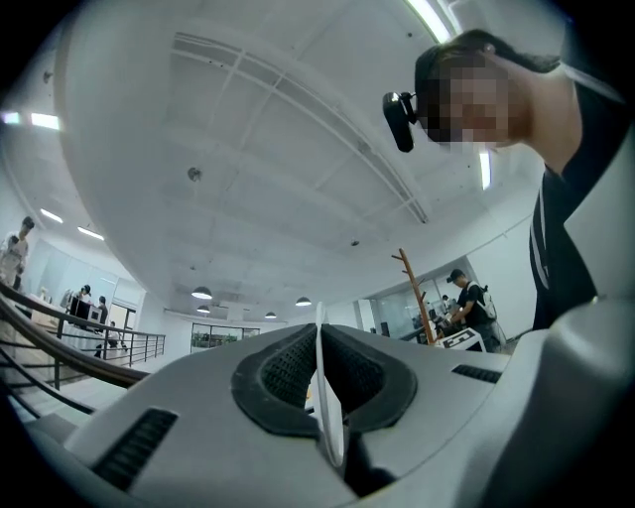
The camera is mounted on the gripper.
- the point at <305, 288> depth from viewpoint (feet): 21.6
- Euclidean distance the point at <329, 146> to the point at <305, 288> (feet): 18.6
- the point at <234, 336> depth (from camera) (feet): 19.1
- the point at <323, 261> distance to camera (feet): 17.0
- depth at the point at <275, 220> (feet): 11.1
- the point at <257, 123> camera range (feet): 5.5
